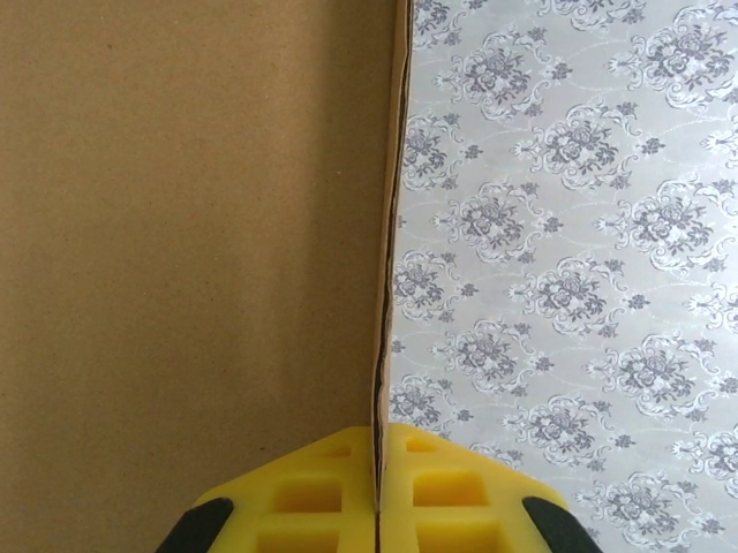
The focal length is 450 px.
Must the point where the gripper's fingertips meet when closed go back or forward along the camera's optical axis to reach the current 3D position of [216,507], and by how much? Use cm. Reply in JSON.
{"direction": "back", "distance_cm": 3.1}

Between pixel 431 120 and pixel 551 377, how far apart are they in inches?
9.39

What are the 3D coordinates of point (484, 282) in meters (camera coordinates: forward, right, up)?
(0.384, 0.097, -0.005)

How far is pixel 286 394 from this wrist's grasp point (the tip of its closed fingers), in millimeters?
45

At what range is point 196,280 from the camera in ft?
0.460

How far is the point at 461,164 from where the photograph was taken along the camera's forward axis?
1.232 ft

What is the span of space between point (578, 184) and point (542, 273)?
74mm

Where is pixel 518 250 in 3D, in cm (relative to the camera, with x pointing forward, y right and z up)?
(37.0, 12.2, 2.2)

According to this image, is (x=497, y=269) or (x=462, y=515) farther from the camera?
(x=497, y=269)

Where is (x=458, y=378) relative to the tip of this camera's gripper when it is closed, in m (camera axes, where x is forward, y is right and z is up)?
(0.312, 0.078, -0.056)

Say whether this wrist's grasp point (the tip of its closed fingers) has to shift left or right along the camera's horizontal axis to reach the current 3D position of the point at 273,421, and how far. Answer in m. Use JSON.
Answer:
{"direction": "left", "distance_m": 0.029}

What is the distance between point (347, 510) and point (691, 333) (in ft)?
1.198

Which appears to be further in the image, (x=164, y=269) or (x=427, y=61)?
(x=427, y=61)

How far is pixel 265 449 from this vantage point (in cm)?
13.2

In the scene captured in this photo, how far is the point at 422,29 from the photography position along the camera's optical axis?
37.0 cm

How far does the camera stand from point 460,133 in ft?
1.221

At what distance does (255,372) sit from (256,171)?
61mm

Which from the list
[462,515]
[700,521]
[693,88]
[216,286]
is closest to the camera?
[462,515]

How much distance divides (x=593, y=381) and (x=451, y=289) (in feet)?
0.449

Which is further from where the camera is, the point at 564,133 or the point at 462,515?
the point at 564,133

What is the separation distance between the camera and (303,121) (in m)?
0.131

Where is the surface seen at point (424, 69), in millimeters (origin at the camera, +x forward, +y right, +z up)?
(374, 45, 173)

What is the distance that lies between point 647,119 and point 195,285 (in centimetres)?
33.6

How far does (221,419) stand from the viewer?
13.8 centimetres

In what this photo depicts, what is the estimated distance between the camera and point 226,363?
0.138 metres

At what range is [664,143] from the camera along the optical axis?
322 millimetres

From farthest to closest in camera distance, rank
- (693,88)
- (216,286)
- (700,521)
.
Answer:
(700,521) → (693,88) → (216,286)
